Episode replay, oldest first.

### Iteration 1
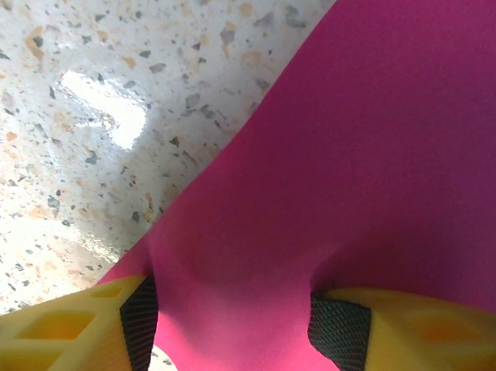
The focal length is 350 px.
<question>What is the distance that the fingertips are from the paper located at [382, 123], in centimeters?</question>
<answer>5.6 cm</answer>

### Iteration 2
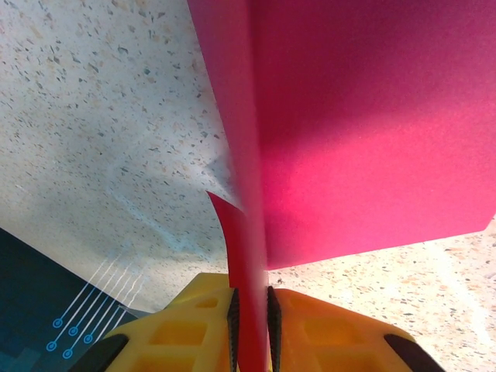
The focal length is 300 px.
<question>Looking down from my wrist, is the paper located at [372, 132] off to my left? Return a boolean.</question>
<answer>false</answer>
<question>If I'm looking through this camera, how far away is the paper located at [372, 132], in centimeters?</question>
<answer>9.3 cm</answer>

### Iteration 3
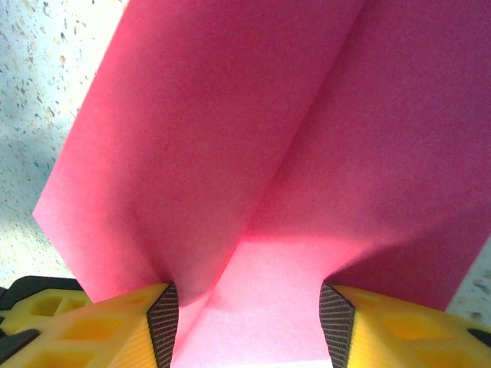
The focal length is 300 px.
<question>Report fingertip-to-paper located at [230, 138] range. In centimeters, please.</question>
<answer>5.3 cm</answer>

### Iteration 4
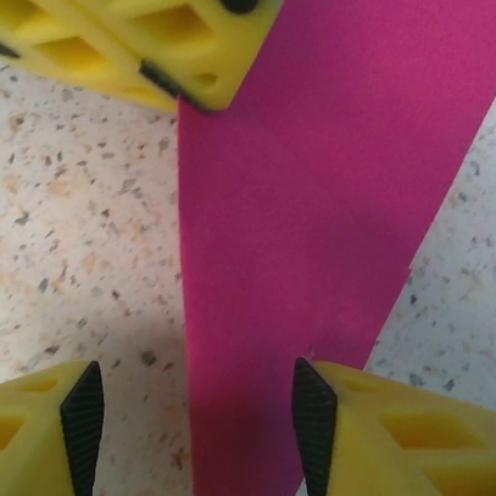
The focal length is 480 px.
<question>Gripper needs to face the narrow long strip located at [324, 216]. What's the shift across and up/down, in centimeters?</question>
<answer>3.3 cm to the right and 1.6 cm up</answer>

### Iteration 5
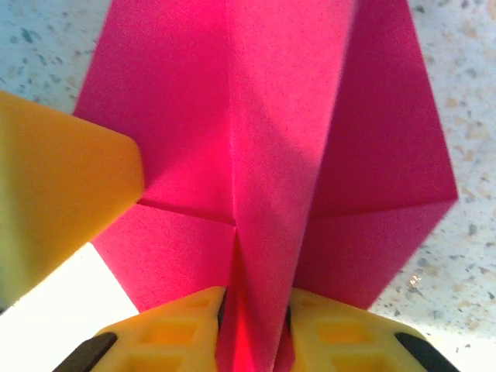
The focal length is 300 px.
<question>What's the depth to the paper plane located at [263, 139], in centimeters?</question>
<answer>6.8 cm</answer>
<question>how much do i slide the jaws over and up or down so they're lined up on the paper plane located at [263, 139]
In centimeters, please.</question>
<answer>0.2 cm to the right and 5.2 cm up</answer>
